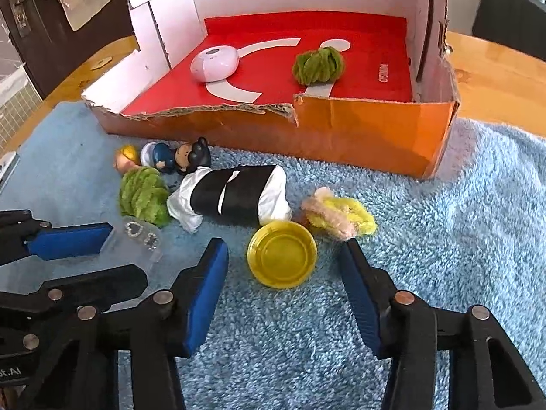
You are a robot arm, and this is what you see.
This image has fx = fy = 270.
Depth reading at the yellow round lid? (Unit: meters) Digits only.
0.116
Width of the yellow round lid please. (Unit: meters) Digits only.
0.031
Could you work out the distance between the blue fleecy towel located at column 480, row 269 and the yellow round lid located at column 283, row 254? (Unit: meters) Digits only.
0.099
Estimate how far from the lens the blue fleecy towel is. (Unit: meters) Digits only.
0.100
